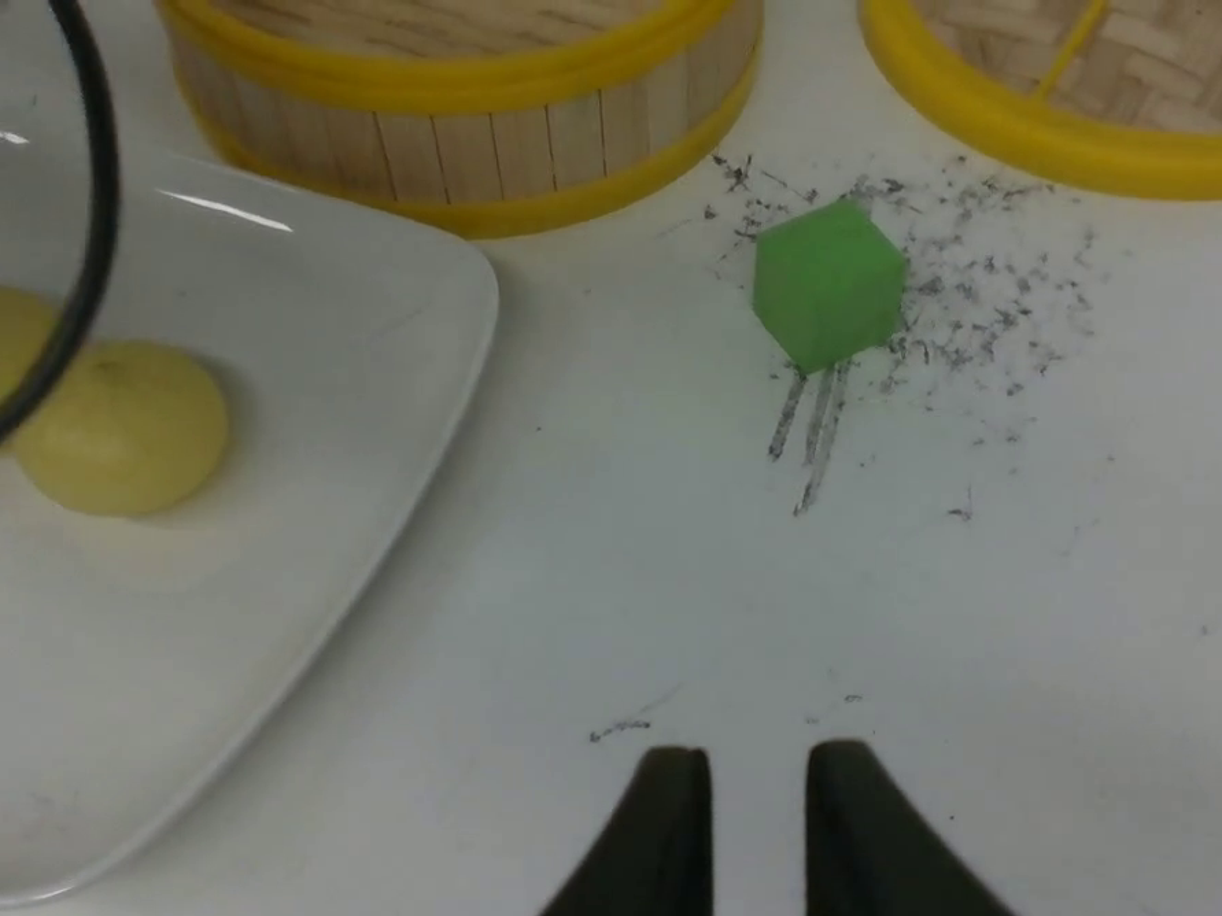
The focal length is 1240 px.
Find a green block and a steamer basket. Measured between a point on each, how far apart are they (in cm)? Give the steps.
Green block: pixel (826, 299), depth ≈ 37.5 cm
Steamer basket: pixel (486, 114), depth ≈ 39.2 cm
Difference across the image ≈ 12.2 cm
Depth difference = 39.2 - 37.5 = 1.7 cm
Total distance = sqrt(difference across the image^2 + depth difference^2) = sqrt(12.2^2 + 1.7^2) = 12.3 cm
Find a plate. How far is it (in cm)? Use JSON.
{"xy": [52, 656], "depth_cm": 32.9}
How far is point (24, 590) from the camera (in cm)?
34.1
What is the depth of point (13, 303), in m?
0.35
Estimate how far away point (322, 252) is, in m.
0.40
